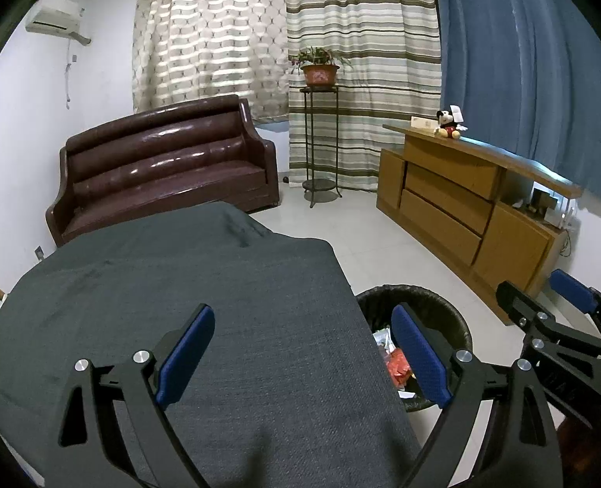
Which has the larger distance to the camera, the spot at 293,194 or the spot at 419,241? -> The spot at 293,194
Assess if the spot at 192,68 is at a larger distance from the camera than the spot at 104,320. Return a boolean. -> True
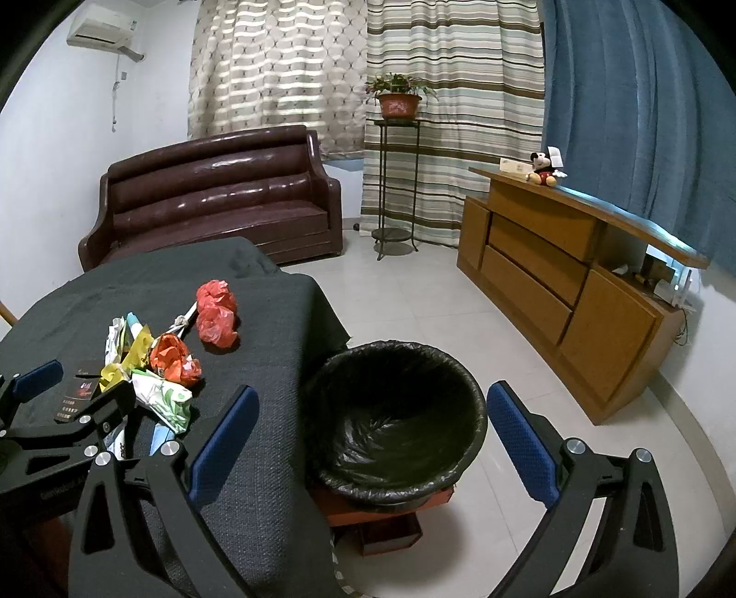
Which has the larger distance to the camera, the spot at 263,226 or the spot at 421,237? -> The spot at 421,237
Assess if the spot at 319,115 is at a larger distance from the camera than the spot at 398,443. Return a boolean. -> True
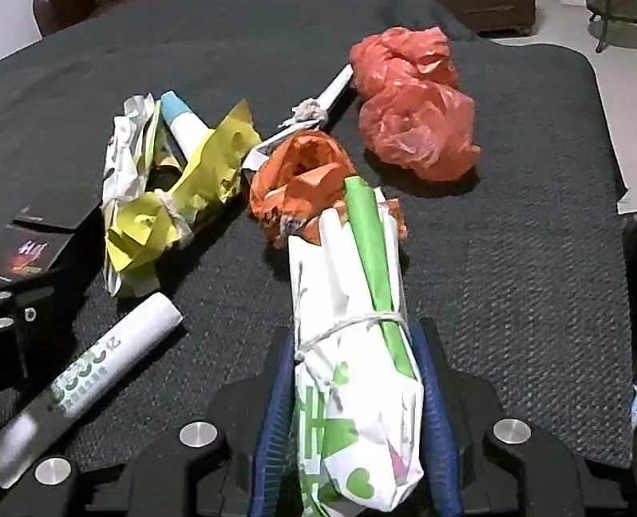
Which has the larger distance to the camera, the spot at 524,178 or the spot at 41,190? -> The spot at 41,190
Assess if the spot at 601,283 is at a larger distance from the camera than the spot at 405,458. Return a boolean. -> True
